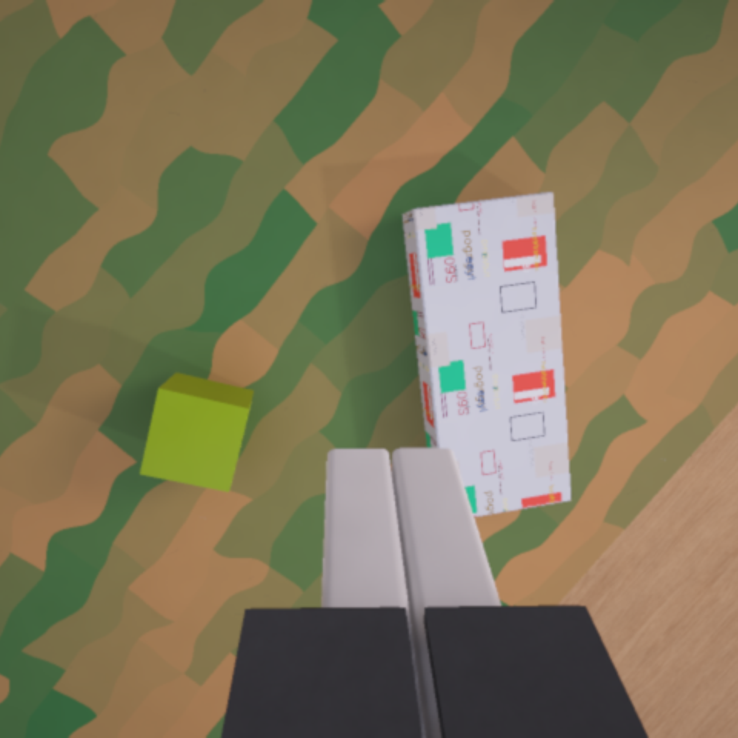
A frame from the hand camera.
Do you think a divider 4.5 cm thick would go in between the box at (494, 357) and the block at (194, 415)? yes
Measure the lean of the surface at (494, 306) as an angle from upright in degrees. approx. 90°
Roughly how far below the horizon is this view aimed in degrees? approx. 77°
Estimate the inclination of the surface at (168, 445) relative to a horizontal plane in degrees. approx. 0°
